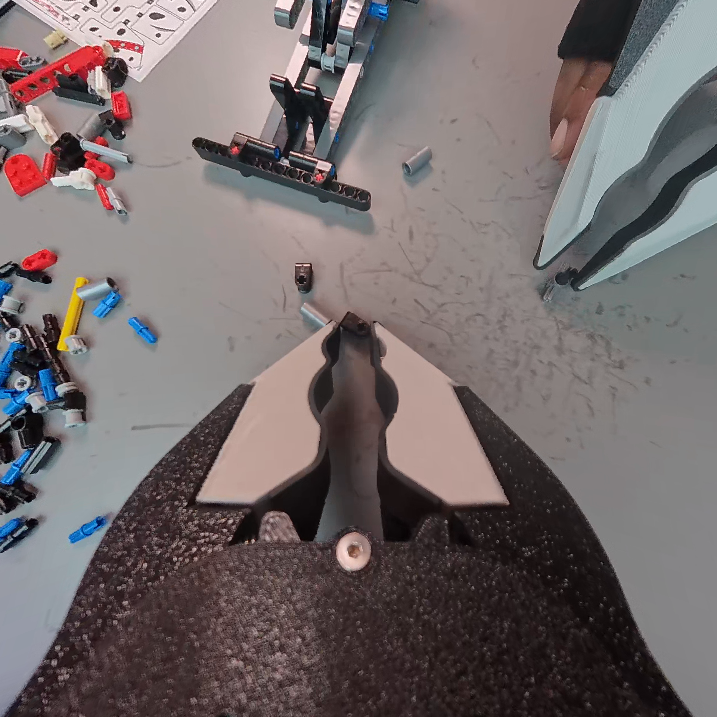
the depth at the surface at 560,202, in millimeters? 131 mm
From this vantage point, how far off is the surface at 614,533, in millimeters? 135 mm
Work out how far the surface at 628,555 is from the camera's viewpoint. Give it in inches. 5.2 in
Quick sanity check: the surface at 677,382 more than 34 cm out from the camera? no
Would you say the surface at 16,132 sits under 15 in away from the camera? yes
